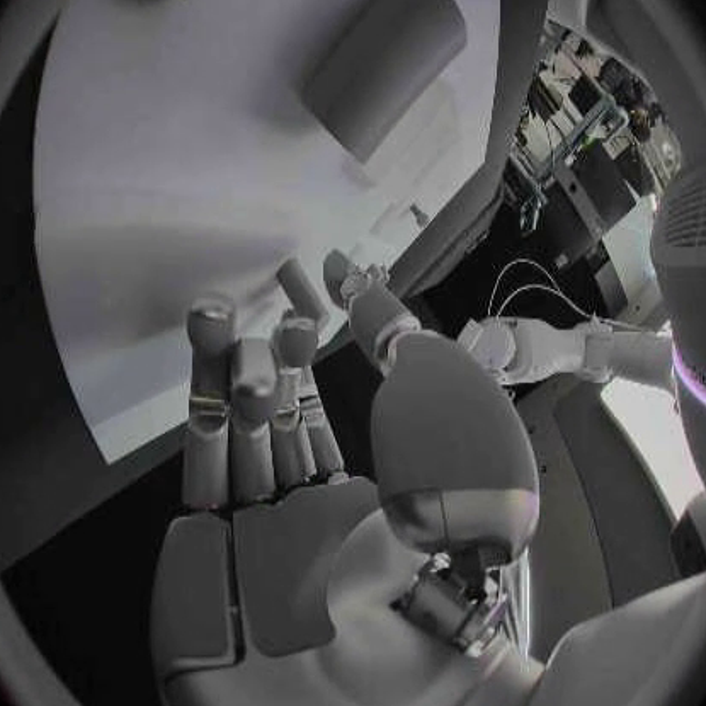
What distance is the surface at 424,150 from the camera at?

Estimated at 146 mm.

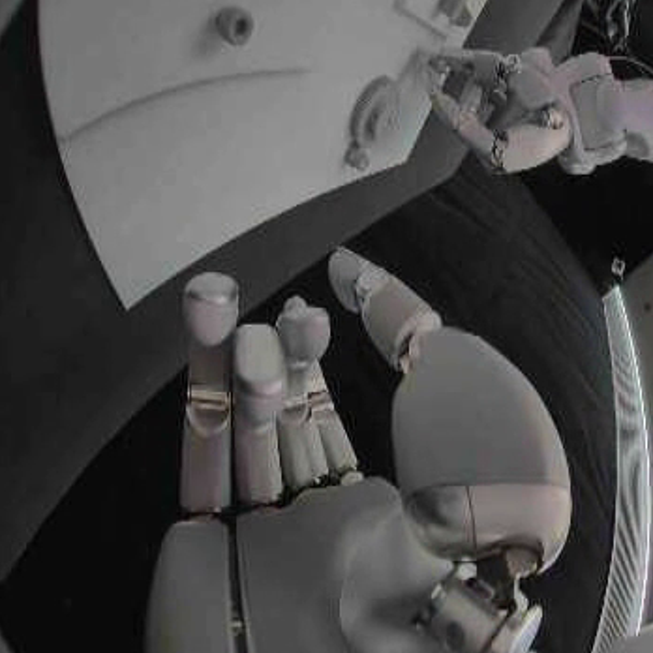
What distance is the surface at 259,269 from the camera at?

Estimated at 273 mm.

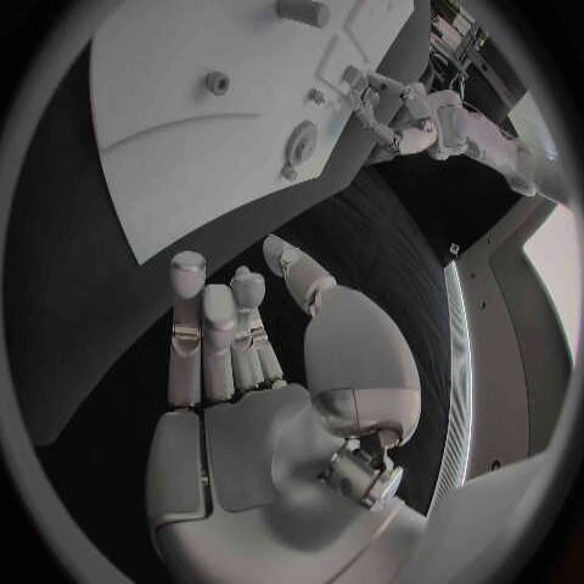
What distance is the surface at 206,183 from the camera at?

Estimated at 143 mm.

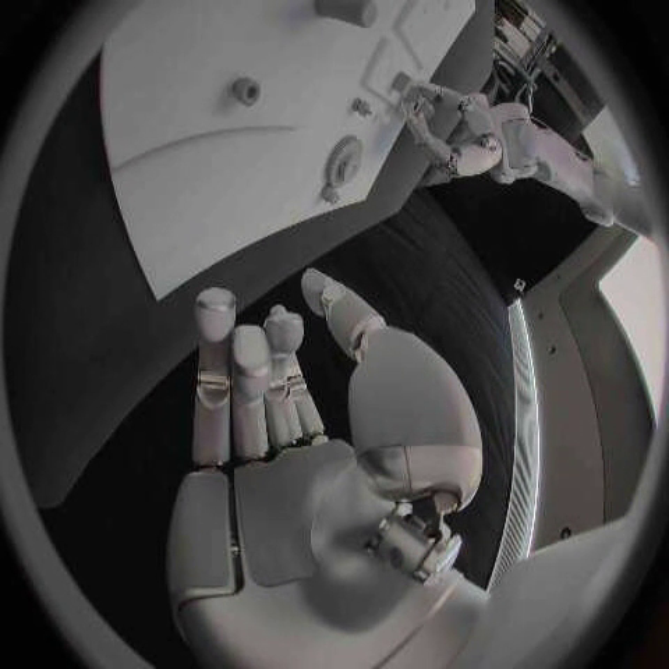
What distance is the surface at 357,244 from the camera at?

Estimated at 1399 mm.

